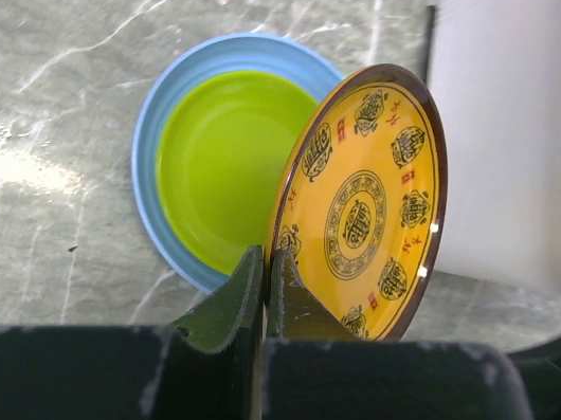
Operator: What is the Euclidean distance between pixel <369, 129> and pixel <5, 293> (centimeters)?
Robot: Best guess: 22.6 cm.
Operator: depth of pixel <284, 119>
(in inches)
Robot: I'd estimate 12.7 in.
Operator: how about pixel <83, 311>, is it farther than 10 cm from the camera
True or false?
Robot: true
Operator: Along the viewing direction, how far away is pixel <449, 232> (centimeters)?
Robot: About 32.8 cm.
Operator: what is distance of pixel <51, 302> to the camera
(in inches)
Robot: I'd say 10.0 in.
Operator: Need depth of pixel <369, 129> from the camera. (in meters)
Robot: About 0.198 m.
